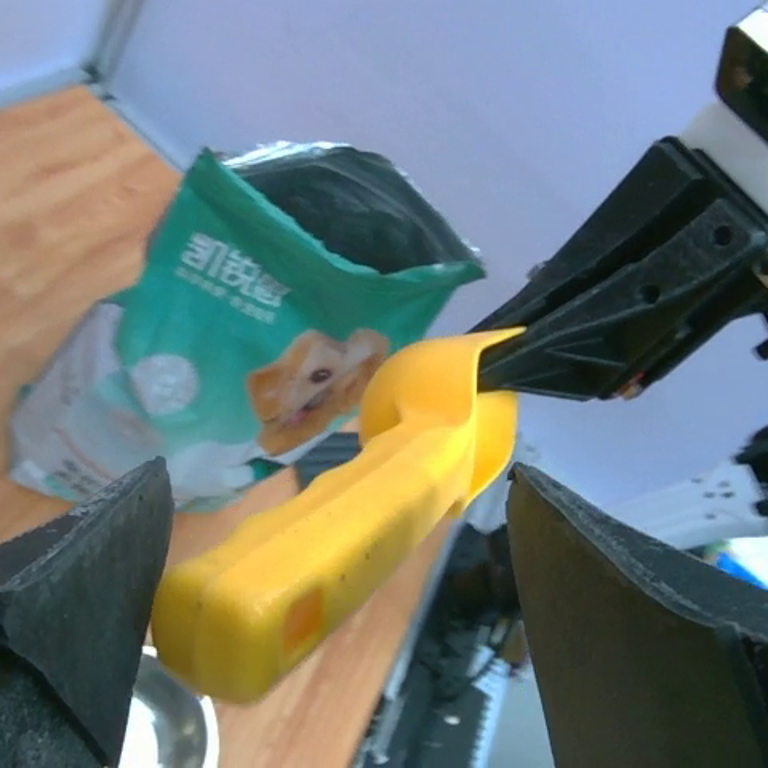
Exercise: find the lateral displacement from the fingertips to the yellow scoop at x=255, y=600. Report lengths in mm.
Left 13 millimeters
What distance lies between the bag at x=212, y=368 and the tips of the gripper? Report lengths in mm.
285 millimeters
